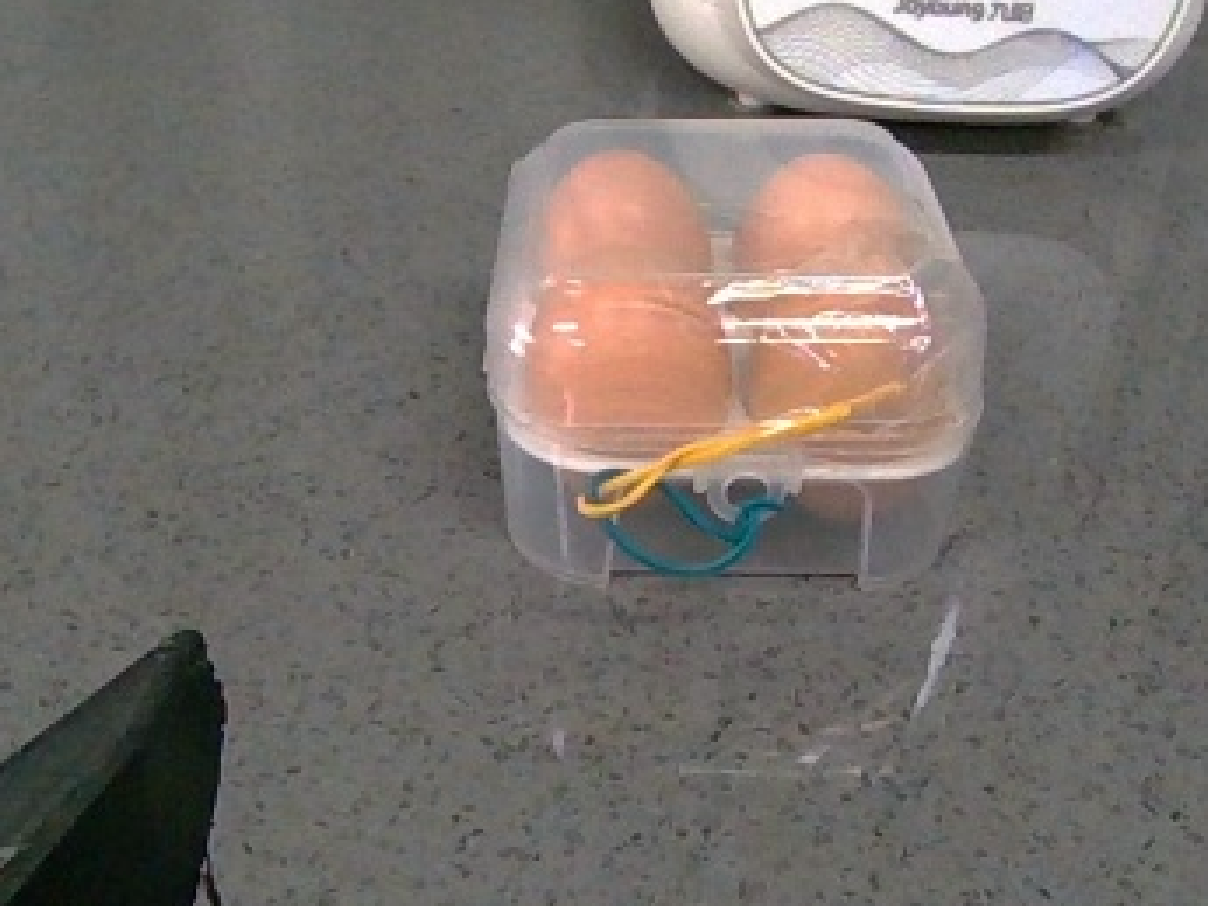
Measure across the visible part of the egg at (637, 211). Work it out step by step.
Physical size ~ 3.5 cm
Edge pixels: (544, 211), (702, 211)
Size in the image = 702 - 544 = 158 px
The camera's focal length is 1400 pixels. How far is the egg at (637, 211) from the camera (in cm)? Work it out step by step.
Depth = focal length * physical size / size in the image = 1400 * 3.5 / 158 = 31.0 cm
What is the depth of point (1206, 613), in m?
0.293
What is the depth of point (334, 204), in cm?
43.9
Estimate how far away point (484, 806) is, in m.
0.240
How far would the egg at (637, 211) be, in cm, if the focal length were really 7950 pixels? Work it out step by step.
Depth = focal length * physical size / size in the image = 7950 * 3.5 / 158 = 176.1 cm
